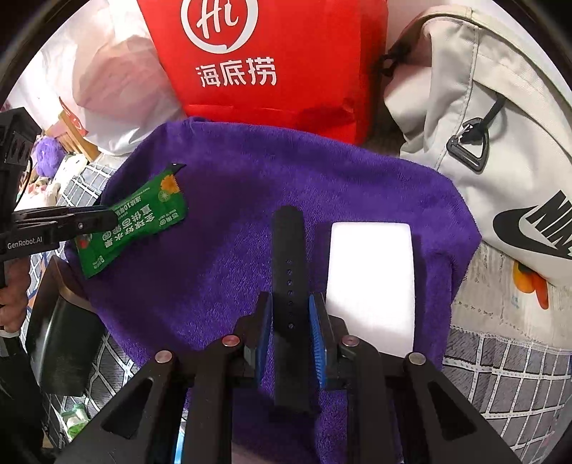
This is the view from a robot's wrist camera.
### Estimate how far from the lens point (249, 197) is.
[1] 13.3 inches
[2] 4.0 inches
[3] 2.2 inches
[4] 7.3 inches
[4] 7.3 inches

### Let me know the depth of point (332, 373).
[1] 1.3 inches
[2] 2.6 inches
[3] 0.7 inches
[2] 2.6 inches

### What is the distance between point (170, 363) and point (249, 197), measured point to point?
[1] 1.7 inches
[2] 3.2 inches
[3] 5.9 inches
[3] 5.9 inches

